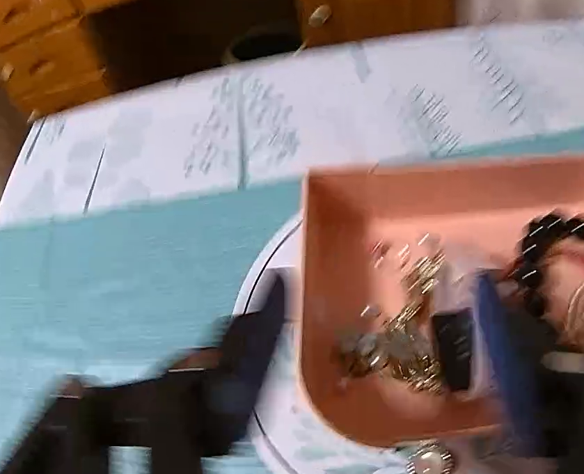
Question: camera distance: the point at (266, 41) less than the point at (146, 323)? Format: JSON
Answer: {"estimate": false}

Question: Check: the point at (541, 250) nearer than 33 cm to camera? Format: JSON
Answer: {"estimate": true}

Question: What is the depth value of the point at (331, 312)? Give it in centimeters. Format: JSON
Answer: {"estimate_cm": 21}

